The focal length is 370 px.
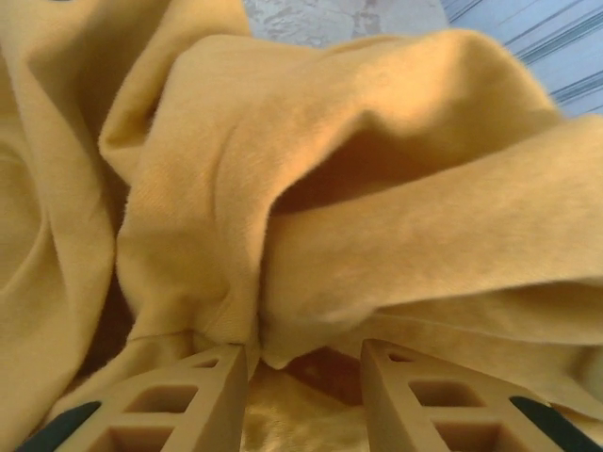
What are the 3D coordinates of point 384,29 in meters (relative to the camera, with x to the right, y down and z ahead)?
(0.099, -0.221, 0.414)

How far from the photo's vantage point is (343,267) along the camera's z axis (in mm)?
71

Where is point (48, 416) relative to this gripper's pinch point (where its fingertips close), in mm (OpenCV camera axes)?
(-68, 18, 4)

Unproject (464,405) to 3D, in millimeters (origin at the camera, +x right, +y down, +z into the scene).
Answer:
(32, 34, 69)

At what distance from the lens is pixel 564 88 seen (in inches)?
20.11

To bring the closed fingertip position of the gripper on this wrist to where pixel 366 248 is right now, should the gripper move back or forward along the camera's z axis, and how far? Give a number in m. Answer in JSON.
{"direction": "back", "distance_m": 0.024}

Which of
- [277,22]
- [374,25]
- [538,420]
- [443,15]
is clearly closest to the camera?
[538,420]

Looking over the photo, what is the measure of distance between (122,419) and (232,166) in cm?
4.7

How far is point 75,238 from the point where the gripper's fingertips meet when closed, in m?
0.069

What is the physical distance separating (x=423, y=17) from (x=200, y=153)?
0.508 metres

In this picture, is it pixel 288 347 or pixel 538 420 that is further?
pixel 288 347

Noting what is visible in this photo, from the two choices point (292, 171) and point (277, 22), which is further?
point (277, 22)

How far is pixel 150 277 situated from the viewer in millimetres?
90

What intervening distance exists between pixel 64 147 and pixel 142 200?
1.62 inches

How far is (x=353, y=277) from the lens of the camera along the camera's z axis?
7.0 centimetres

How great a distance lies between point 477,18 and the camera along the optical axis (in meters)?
0.546

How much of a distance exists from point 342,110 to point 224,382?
2.20 inches

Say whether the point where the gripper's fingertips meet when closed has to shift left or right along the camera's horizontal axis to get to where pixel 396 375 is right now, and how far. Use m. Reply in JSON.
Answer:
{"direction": "right", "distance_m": 0.019}

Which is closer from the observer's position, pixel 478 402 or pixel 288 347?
pixel 478 402

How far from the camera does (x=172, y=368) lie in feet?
0.252

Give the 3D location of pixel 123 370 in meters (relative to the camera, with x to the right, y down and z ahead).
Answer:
(-0.042, 0.035, 0.087)

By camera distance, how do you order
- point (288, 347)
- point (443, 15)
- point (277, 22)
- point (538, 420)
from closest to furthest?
point (538, 420), point (288, 347), point (277, 22), point (443, 15)

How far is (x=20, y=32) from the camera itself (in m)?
0.093

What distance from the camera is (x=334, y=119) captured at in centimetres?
6.4

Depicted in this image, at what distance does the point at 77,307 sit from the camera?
3.95 inches

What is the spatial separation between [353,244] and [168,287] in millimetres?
47

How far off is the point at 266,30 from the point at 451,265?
306 millimetres
